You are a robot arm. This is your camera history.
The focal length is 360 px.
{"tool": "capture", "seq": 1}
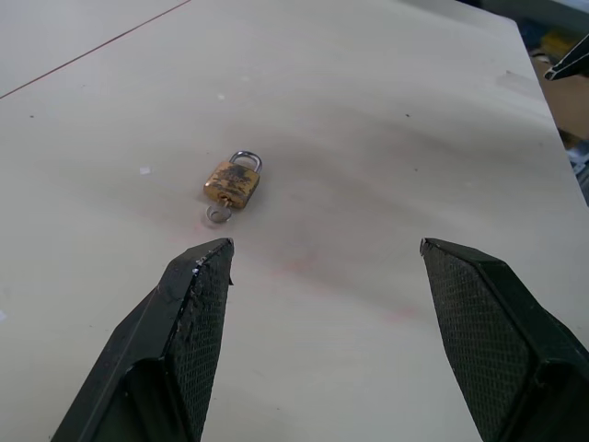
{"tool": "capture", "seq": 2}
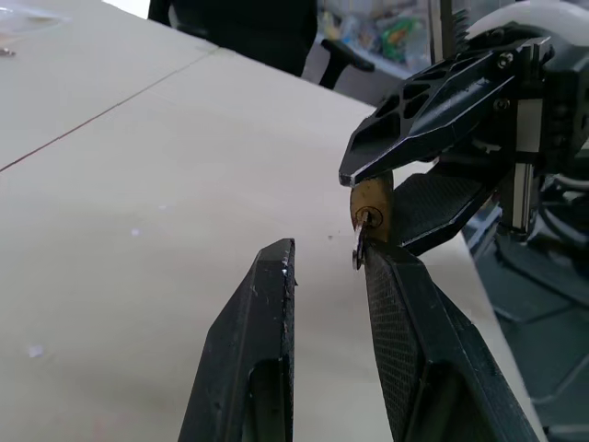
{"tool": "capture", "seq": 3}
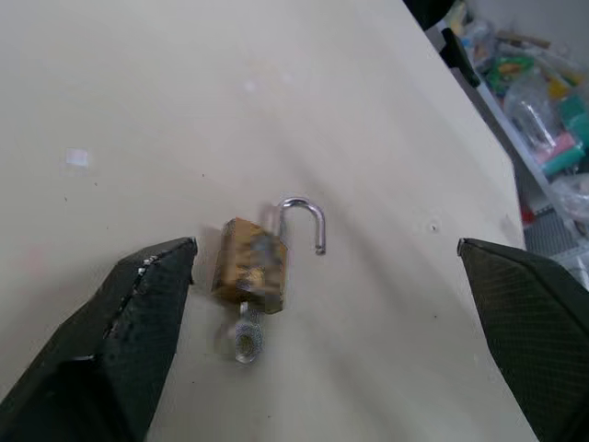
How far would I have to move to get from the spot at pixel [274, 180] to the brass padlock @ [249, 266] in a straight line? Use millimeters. 50
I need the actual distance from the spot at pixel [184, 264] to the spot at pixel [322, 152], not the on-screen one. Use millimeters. 107
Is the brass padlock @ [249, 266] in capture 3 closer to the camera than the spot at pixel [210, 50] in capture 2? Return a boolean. true
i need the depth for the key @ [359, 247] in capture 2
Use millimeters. 97
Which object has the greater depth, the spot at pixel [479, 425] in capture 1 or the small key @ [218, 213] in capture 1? small key @ [218, 213] in capture 1
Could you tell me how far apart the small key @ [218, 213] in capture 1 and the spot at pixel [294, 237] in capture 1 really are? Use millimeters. 40
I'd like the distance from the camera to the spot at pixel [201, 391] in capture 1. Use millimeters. 71
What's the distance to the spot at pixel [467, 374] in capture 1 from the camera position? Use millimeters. 76
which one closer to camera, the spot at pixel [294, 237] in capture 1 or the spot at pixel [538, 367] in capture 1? spot at pixel [538, 367] in capture 1
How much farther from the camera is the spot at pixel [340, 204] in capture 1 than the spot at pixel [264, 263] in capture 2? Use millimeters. 123
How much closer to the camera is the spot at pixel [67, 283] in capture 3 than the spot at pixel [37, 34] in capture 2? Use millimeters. 328
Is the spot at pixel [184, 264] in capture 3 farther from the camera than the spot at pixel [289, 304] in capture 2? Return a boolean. true
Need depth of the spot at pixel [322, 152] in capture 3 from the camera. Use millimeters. 180
